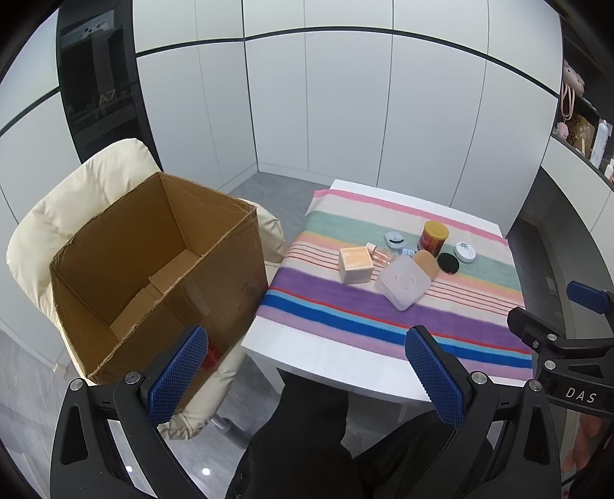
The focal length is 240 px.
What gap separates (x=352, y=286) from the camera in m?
0.420

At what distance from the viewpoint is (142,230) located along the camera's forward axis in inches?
15.77

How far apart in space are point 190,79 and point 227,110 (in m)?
0.359

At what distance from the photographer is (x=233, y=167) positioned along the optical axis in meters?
1.461

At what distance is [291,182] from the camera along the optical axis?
157.0 cm

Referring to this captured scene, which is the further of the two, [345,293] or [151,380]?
[345,293]

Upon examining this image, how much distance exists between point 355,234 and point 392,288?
0.175 m

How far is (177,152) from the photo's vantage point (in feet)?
3.314

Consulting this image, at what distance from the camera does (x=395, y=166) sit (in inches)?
47.28

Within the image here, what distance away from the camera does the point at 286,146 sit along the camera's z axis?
1.445m

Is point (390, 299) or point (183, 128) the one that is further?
point (183, 128)

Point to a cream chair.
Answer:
(77,192)

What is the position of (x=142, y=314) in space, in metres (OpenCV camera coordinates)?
(-0.349, 0.118, 0.408)

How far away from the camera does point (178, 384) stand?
0.073m

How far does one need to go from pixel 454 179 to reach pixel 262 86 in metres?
1.283

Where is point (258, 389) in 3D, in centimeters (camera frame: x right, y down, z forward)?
(-15.8, 43.8, 69.7)

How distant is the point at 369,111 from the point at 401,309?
1.115 meters

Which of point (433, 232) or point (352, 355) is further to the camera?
point (433, 232)
